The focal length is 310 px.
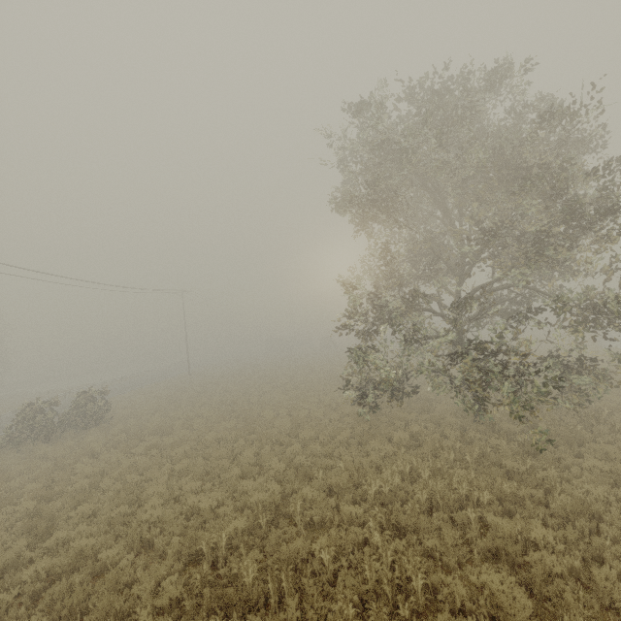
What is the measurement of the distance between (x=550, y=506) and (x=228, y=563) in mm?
7762

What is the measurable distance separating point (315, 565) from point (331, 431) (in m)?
8.05

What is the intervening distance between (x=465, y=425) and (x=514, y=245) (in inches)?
318

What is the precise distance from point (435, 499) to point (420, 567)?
2.37 m

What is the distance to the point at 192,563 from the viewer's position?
766cm

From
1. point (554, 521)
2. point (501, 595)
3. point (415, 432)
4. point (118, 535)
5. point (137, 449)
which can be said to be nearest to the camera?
point (501, 595)

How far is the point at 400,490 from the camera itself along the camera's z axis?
923 centimetres

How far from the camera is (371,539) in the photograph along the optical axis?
23.8 feet

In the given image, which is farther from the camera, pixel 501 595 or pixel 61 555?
pixel 61 555

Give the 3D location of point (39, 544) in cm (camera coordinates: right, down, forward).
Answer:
(-768, 664, 880)

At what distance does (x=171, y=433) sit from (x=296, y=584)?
13712 mm

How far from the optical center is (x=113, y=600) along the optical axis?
242 inches

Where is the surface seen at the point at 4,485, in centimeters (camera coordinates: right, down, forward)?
(-1236, 707, 1254)

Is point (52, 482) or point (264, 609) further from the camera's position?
point (52, 482)

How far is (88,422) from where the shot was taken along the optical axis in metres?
20.8

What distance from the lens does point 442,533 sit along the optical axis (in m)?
6.69

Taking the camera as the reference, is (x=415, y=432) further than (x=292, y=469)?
Yes

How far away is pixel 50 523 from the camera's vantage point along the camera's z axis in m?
10.0

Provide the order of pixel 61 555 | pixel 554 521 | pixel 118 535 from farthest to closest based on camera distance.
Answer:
pixel 118 535, pixel 61 555, pixel 554 521

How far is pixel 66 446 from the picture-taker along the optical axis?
17.2 meters

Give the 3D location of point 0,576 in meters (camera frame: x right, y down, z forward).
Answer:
(-7.77, 6.68, 7.79)
